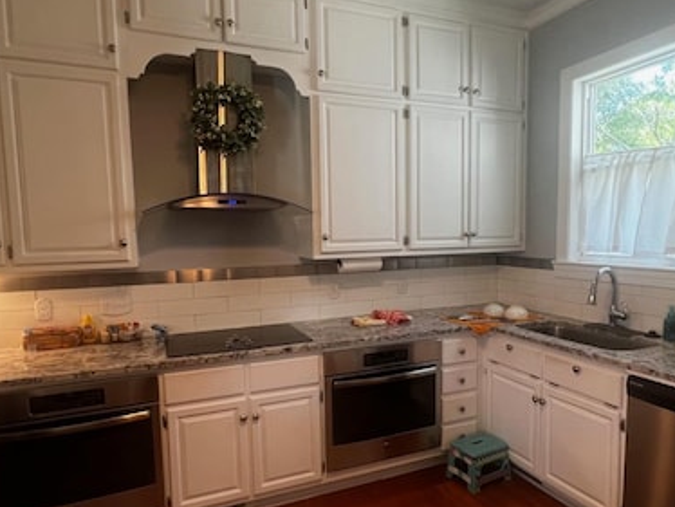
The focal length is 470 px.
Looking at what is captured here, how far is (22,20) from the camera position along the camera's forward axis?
7.26 feet

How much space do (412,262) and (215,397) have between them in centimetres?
168

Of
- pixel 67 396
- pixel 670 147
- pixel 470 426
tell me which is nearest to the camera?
pixel 67 396

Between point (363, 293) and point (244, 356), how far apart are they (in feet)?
3.63

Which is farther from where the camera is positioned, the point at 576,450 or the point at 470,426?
the point at 470,426

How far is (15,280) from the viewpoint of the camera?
2458 millimetres

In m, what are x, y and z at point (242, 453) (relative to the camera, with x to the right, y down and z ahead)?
(-0.48, 1.04, 2.39)

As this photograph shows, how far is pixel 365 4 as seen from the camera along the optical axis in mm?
2803

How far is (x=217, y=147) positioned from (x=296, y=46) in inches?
29.4

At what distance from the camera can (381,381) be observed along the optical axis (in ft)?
8.66

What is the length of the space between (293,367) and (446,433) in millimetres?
1118

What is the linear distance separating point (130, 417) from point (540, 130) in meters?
3.04

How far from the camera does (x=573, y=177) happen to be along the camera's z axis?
3.01m

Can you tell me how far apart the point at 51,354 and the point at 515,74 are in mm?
3287

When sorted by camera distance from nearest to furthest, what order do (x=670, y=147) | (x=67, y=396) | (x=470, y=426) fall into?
(x=67, y=396)
(x=670, y=147)
(x=470, y=426)

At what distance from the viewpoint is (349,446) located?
102 inches

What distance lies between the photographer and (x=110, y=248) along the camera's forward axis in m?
2.39

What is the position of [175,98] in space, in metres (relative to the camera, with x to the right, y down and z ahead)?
(-0.91, -0.88, 2.72)

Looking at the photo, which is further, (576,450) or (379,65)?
(379,65)

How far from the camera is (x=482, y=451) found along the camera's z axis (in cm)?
263

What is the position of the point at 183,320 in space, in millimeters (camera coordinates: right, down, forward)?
(-907, 402, 2784)

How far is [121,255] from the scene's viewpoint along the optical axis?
241cm

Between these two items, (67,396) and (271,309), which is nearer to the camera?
(67,396)
